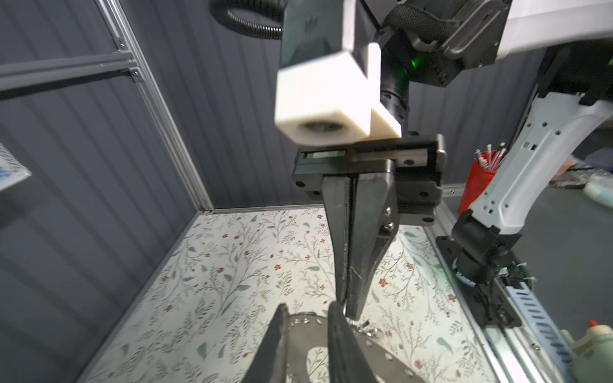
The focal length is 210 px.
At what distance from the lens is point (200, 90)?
596 millimetres

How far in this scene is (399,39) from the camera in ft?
0.564

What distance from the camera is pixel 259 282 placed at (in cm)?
51.2

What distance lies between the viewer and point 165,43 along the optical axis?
0.541 meters

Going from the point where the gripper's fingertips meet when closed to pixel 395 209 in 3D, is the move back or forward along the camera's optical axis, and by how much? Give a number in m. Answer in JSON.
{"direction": "forward", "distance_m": 0.057}

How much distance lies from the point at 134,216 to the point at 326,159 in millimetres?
612

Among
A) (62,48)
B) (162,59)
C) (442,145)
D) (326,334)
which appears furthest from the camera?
(162,59)

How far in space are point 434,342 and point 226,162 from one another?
26.97 inches

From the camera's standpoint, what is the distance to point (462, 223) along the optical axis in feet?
1.301

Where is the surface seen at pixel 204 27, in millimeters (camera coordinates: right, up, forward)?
(-246, 368, 516)

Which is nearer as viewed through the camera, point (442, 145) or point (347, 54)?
point (347, 54)

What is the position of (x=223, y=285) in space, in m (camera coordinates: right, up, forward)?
(-0.201, -0.212, 0.519)

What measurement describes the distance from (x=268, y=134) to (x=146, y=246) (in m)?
0.445

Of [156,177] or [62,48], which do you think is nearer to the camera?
[62,48]

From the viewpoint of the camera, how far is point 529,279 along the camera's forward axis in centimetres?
43.0

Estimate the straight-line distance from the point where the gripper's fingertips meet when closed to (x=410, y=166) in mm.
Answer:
109

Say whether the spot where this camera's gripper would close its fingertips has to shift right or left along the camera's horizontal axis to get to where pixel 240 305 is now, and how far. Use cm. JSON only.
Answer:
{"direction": "left", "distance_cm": 14.4}

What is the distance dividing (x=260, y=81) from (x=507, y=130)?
0.689m

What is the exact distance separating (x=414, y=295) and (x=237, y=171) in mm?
600

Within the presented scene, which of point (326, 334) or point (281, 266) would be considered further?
point (281, 266)

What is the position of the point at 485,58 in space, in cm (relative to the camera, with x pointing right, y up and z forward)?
(14.6, 10.2, 17.6)

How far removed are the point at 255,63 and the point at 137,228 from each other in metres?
0.503

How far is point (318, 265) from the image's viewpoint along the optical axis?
52.6 cm

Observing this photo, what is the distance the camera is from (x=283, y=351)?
2.76 inches

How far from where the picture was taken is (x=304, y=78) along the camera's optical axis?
77mm

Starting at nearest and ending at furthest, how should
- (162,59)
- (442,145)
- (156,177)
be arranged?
1. (442,145)
2. (162,59)
3. (156,177)

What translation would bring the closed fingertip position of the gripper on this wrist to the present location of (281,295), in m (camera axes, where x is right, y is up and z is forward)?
(-0.056, -0.165, 0.386)
